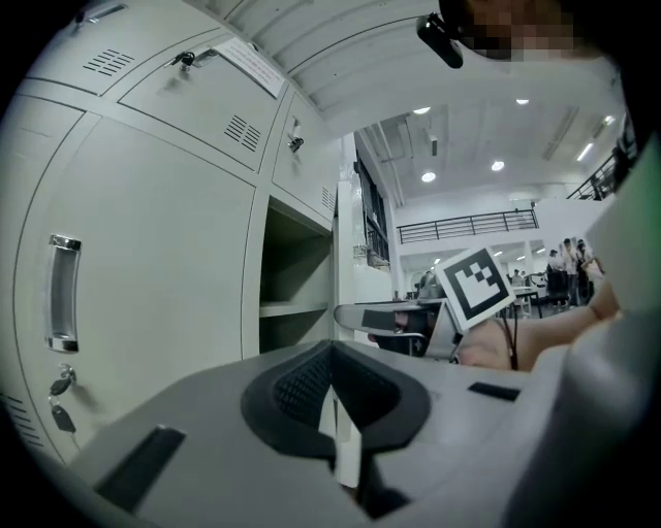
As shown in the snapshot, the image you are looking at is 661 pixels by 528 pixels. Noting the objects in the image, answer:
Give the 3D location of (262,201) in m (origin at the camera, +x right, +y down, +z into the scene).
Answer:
(-0.118, -0.112, 0.255)

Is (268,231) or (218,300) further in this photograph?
(268,231)

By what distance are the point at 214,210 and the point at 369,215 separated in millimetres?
3751

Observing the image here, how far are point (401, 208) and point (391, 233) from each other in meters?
1.605

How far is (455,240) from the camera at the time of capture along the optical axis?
477.5 cm

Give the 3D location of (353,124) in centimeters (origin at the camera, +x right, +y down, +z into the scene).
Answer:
(22.6, -128.3, 113.3)

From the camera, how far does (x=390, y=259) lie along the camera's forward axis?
5.091 meters

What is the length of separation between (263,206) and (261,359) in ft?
0.827

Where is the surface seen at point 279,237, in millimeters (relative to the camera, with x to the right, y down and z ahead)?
(-172, -93, 524)

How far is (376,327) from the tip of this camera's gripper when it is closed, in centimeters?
7.0

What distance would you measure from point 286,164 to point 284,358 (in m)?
0.372

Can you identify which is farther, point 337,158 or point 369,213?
point 369,213

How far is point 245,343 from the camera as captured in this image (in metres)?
0.200

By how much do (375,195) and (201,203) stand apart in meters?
5.343

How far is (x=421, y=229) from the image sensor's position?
17.927 feet

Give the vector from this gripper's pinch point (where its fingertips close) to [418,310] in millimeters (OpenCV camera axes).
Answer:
(87, -4, 38)

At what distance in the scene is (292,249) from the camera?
62.0cm

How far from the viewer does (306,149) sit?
38.3 cm

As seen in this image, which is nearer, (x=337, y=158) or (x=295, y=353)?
(x=295, y=353)

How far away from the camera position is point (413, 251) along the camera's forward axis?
5.523 m

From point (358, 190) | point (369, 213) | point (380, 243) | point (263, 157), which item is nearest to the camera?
point (263, 157)

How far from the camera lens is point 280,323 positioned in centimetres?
60.8

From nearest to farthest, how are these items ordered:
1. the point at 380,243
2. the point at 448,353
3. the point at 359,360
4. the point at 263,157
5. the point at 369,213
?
the point at 359,360 → the point at 448,353 → the point at 263,157 → the point at 369,213 → the point at 380,243

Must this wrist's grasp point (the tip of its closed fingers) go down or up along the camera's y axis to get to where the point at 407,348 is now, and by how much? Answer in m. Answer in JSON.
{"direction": "down", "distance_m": 0.059}

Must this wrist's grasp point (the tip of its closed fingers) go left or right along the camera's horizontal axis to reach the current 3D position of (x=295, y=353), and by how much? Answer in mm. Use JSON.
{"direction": "left", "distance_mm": 28}

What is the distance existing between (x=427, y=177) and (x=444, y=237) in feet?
7.535

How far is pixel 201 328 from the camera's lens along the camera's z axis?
0.154 metres
